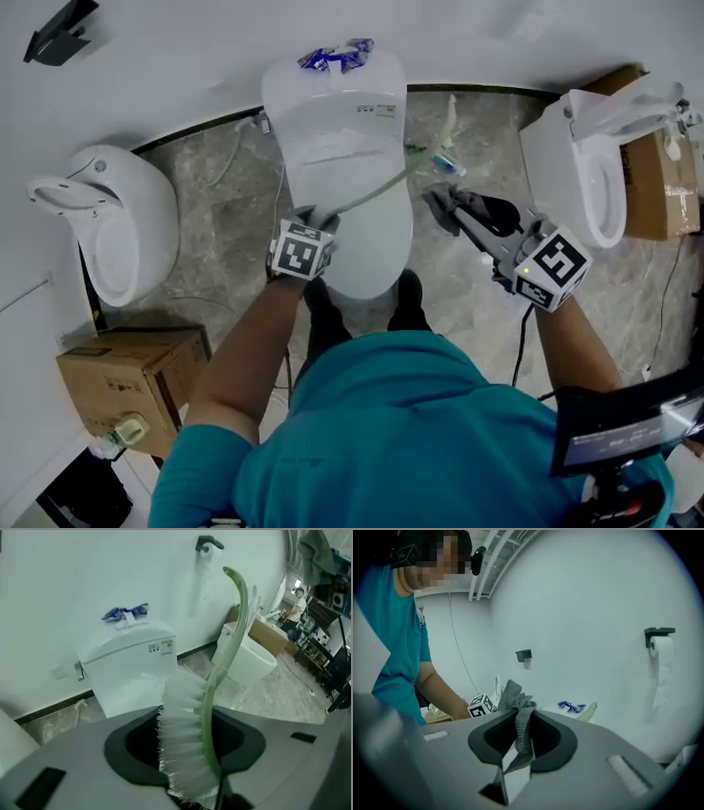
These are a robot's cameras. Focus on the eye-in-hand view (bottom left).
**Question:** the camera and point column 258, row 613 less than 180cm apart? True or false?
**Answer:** True.

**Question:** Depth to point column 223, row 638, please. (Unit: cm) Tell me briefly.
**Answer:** About 98.8cm from the camera.

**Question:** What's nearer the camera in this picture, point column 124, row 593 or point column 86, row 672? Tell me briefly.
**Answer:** point column 86, row 672

